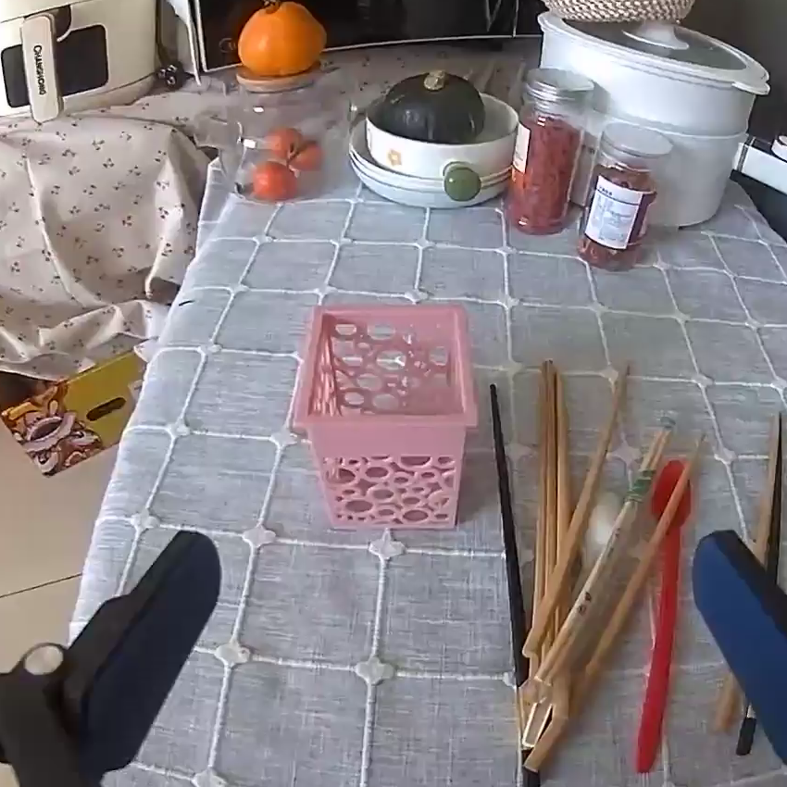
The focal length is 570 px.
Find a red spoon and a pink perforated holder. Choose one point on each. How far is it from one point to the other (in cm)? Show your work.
Red spoon: pixel (655, 694), depth ≈ 23.6 cm
Pink perforated holder: pixel (404, 452), depth ≈ 25.0 cm
Difference across the image ≈ 17.3 cm
Depth difference = 25.0 - 23.6 = 1.4 cm
Straight-line distance = √(difference across the image² + depth difference²) = √(17.3² + 1.4²) = 17.4 cm
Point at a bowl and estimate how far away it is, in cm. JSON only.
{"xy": [424, 159], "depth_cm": 47.2}
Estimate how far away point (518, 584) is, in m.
0.277
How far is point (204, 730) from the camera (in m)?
0.212
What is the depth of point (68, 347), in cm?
57.7
